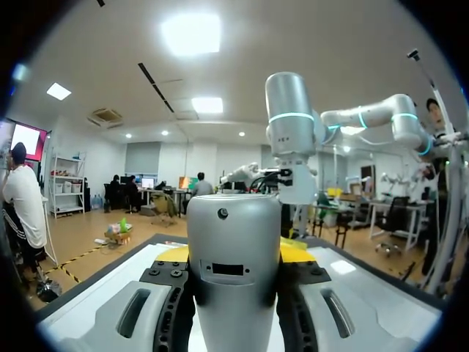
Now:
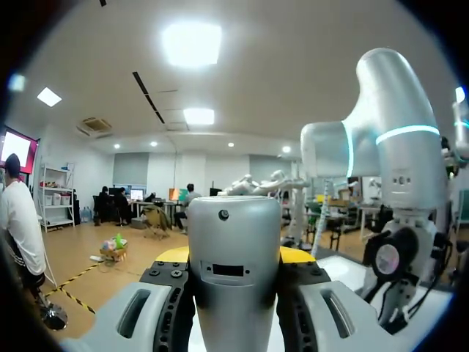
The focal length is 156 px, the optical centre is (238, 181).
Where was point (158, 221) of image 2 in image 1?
[166, 208]
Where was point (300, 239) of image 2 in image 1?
[305, 231]
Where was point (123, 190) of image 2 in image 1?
[133, 178]
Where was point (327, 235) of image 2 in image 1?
[334, 229]
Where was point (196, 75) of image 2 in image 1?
[201, 64]
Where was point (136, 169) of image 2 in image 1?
[148, 158]
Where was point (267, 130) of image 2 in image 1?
hidden
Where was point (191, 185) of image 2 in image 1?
[202, 174]
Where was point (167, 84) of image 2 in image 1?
[173, 74]
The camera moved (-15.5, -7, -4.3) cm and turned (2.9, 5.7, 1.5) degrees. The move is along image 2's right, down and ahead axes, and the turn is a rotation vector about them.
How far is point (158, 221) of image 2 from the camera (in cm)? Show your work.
In image 1: (166, 208)
Lens distortion: too large to triangulate
Estimated depth ≈ 303.2 cm
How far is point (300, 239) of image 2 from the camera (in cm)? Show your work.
In image 1: (305, 231)
Lens distortion: too large to triangulate
Estimated depth ≈ 208.9 cm
